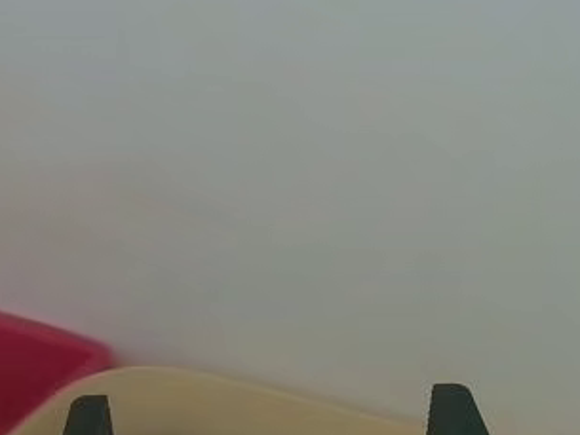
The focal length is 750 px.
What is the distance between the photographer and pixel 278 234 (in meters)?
0.364

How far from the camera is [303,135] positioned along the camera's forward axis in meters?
0.344

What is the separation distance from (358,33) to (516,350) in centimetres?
15.9

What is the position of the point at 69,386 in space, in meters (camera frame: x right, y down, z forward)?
(-0.107, 0.082, 0.352)

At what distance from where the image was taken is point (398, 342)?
364 mm

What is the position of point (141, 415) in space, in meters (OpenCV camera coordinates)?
(-0.077, 0.103, 0.377)

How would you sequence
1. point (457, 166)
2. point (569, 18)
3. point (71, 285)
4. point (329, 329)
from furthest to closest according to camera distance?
point (71, 285) → point (329, 329) → point (457, 166) → point (569, 18)

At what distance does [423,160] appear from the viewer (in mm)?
333

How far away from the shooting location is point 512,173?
0.324 m

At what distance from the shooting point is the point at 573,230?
324 millimetres

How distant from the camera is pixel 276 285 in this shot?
1.224ft

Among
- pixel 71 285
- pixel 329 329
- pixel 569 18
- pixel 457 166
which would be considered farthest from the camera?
pixel 71 285

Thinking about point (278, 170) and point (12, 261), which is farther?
point (12, 261)

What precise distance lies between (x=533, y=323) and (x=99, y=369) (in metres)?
0.218

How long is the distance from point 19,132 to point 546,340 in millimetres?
279

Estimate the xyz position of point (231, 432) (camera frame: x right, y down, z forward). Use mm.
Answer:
(-30, 110, 374)

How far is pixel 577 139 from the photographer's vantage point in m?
0.312

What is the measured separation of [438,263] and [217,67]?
0.440 feet

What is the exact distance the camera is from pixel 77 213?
39.3 cm

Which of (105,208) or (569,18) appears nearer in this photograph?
(569,18)

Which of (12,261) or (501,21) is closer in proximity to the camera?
(501,21)

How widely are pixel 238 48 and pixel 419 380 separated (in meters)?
0.180

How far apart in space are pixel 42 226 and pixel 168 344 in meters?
0.094
